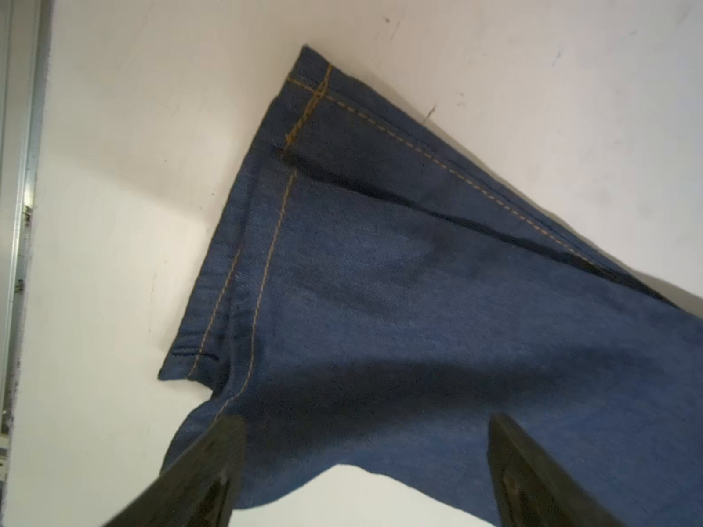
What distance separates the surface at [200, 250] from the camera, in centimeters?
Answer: ~14.6 centimeters
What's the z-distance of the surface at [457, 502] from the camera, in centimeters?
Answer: ~19.0 centimeters
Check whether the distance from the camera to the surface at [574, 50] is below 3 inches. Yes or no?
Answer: no
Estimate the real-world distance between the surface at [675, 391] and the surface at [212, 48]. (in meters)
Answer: ~0.278 meters
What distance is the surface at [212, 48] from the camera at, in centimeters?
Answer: ~12.0 centimeters
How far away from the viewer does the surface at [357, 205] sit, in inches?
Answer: ~5.2 inches
